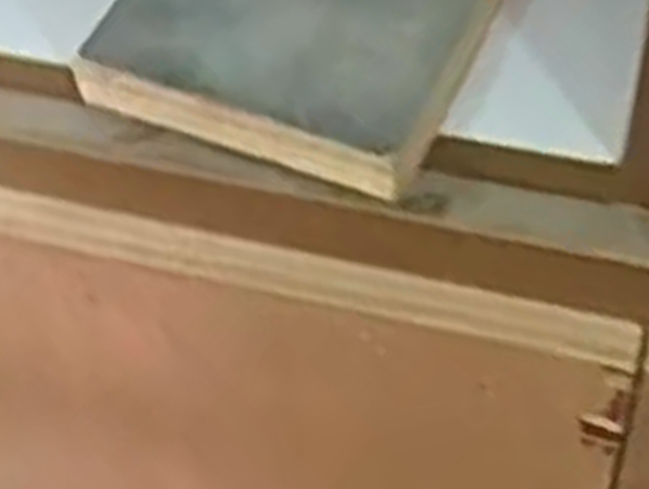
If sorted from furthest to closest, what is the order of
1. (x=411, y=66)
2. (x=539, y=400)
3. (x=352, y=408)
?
(x=352, y=408) > (x=539, y=400) > (x=411, y=66)

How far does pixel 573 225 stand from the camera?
40.9cm

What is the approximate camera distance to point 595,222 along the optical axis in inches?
16.03

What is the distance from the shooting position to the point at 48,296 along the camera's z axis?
505mm

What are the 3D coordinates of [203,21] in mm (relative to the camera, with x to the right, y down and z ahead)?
(-39, -71, 418)

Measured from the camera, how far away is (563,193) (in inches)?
16.20

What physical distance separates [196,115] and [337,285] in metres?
0.078

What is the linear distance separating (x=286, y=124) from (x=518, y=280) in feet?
0.328

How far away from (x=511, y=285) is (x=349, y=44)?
9.9 centimetres

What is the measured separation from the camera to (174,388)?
1.792 feet

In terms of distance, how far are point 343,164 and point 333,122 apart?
13 millimetres

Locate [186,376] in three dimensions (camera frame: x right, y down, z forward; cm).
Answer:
(-5.5, 5.2, 53.2)

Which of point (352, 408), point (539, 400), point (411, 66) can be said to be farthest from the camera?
point (352, 408)

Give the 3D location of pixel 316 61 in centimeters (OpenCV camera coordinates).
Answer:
(-0.2, -5.6, 40.4)

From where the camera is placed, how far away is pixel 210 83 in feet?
1.319

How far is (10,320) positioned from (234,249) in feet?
0.418

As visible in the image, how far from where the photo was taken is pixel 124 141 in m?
0.443

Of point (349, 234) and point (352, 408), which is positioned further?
point (352, 408)

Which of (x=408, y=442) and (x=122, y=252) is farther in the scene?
(x=408, y=442)

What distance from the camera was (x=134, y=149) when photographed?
1.453 feet

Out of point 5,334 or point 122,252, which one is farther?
point 5,334

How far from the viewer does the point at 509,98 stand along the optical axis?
0.420m

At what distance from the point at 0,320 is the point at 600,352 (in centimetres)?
24.6
